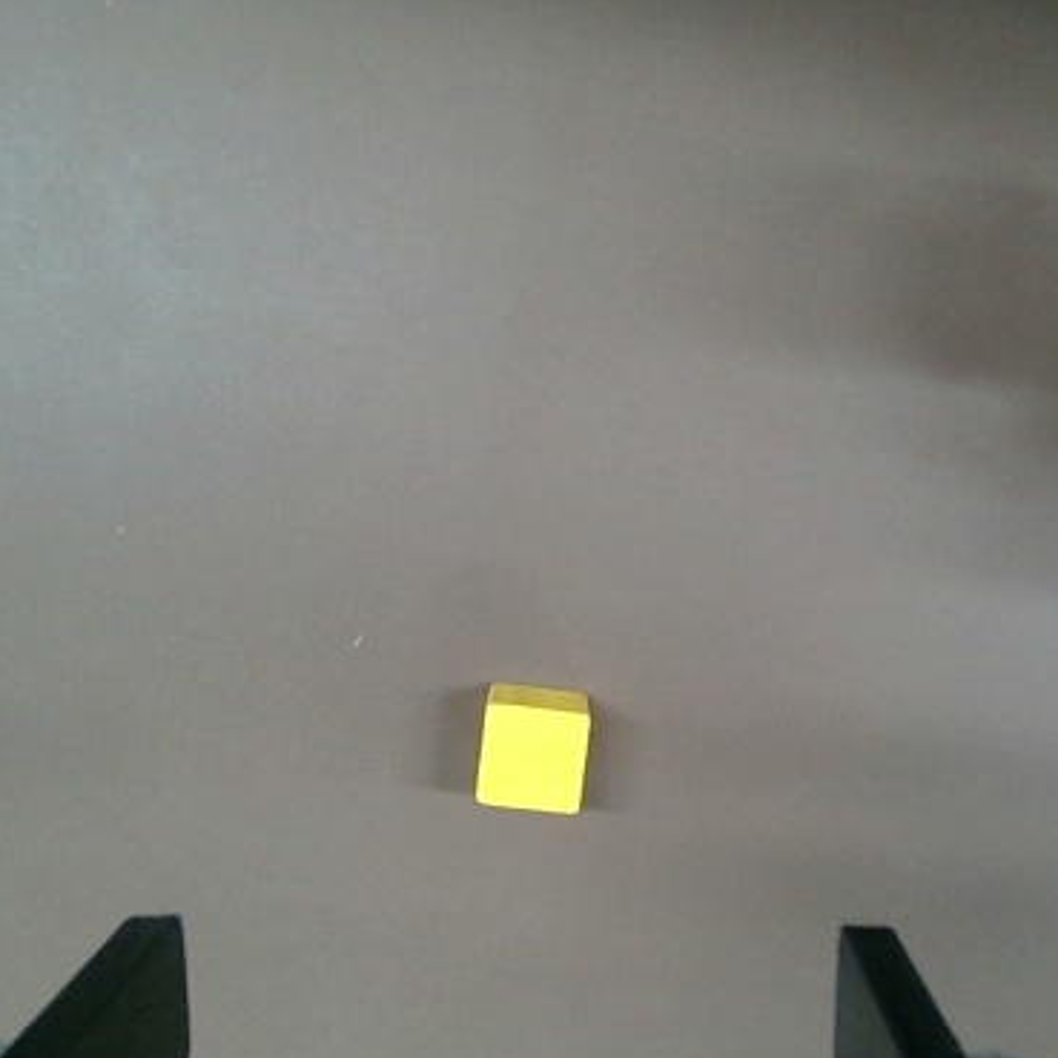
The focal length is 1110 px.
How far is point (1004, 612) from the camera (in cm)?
58.0
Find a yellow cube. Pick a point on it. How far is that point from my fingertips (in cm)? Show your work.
Where the fingertips would meet: at (521, 953), depth ≈ 16.4 cm
Yellow cube: at (534, 744), depth ≈ 52.6 cm
Ahead = object depth − fingertip depth = 52.6 − 16.4 = 36.2 cm
Right of the fingertips ≈ -1.8 cm
Down from the fingertips ≈ 3.2 cm
Total distance = √(ahead² + right² + down²) = √(36.2² + (-1.8)² + 3.2²) = 36.4 cm
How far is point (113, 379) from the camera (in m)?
0.549
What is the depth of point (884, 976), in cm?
13.1
